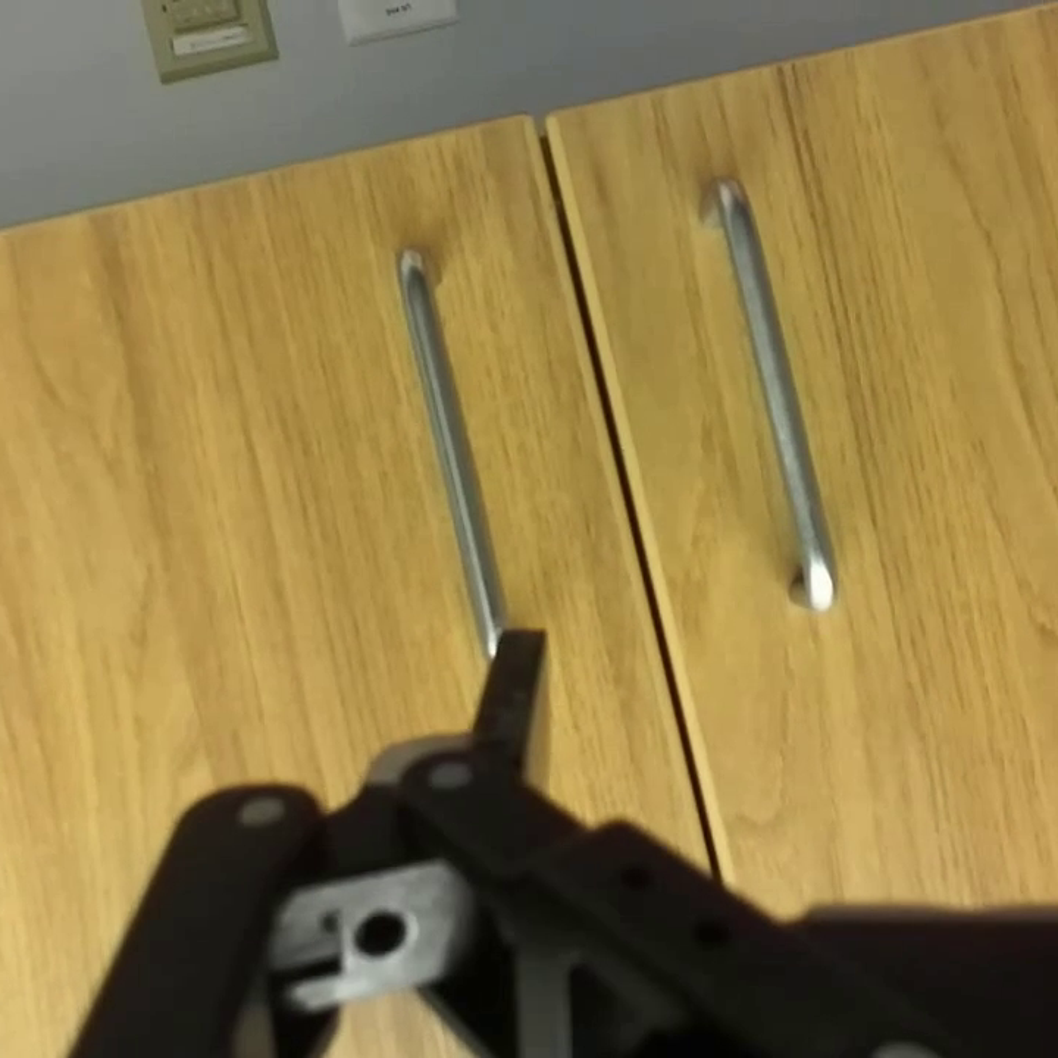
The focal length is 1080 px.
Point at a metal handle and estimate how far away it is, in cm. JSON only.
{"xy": [728, 207], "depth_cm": 26.2}
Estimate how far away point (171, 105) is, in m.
0.645
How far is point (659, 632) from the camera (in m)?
0.295
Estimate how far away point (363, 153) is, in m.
0.288
